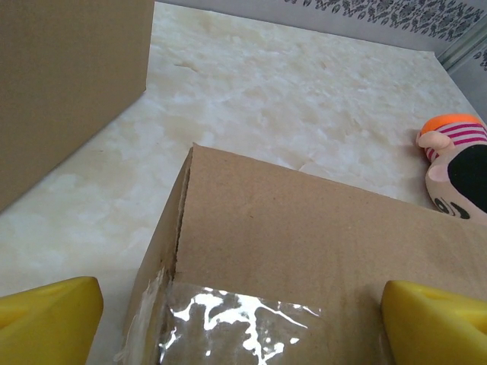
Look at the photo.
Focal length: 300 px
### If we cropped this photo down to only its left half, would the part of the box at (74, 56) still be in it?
Yes.

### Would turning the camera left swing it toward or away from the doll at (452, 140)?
Away from.

